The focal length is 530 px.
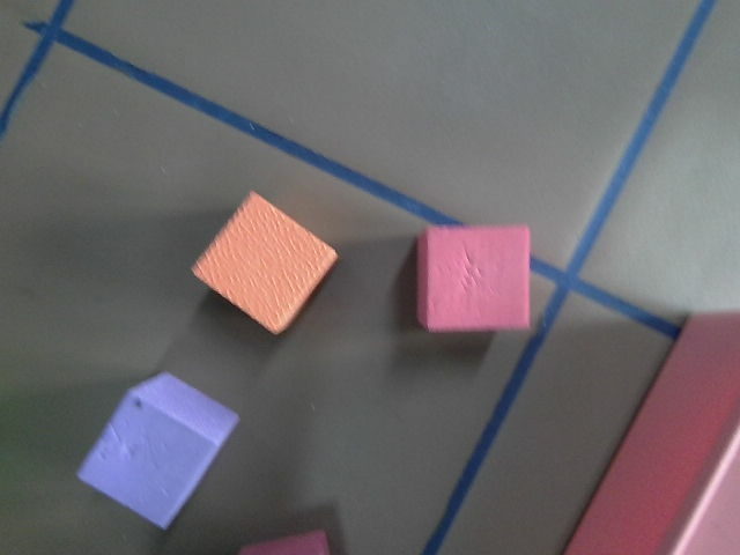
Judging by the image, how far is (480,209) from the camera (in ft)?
1.213

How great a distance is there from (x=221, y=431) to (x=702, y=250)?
1.132 ft

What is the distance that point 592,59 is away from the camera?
0.370m

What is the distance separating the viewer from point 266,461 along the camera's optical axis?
369 mm

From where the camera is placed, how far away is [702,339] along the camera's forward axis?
34.4 centimetres

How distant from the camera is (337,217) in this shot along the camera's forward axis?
14.52 inches

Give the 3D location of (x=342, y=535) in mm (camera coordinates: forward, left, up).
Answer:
(370, 20, -180)

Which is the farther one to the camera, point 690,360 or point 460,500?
point 460,500

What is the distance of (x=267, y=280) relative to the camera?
30.9 centimetres

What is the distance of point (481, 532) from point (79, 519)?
0.278 m

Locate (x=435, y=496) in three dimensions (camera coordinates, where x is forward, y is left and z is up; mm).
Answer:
(370, -44, -153)

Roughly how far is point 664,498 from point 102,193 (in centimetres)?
40.1

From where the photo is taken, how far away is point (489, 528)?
371mm

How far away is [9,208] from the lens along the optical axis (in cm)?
36.7

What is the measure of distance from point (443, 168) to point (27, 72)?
11.59 inches

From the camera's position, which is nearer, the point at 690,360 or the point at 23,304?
the point at 690,360

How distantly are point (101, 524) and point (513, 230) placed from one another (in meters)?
0.339

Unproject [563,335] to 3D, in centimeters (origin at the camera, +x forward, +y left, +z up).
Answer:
(37.1, -13.3, -4.2)

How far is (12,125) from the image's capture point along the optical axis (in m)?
0.367

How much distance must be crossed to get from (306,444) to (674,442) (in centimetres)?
23.2
